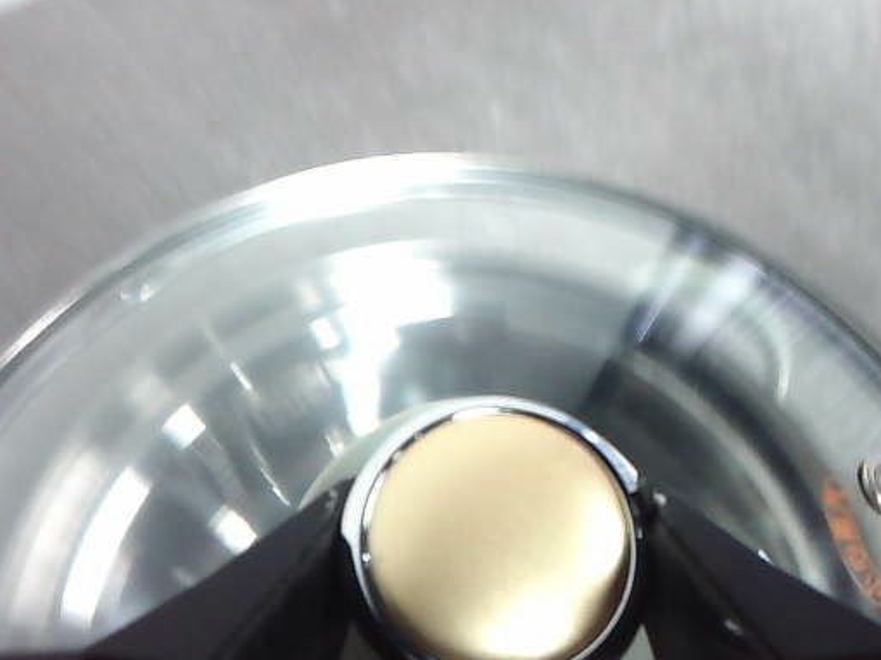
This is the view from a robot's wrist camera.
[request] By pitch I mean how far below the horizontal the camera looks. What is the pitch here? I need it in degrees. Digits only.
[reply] 56
